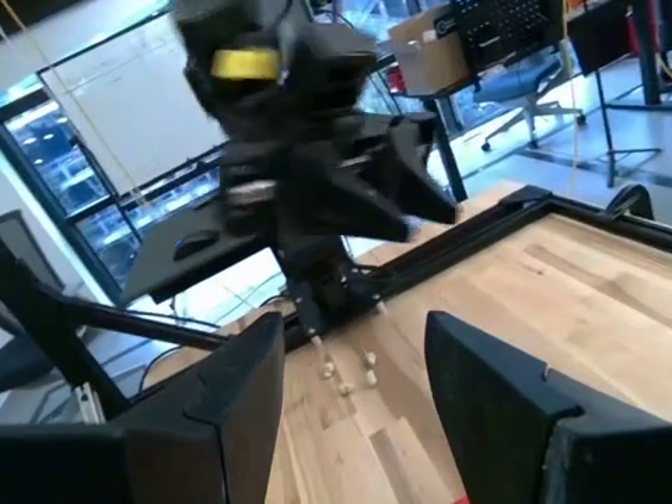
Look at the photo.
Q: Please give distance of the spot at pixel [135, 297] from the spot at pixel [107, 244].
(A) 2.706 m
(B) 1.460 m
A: A
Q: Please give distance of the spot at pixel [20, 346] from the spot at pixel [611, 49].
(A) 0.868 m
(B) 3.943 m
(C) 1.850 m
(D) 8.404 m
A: B
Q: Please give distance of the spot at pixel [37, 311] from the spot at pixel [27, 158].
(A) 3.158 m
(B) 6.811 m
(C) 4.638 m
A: A
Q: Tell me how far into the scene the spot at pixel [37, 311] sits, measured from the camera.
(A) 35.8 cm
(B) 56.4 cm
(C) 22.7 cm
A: B
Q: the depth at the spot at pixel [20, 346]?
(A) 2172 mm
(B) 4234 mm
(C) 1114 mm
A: A
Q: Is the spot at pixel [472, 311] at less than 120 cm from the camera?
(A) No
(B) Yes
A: B
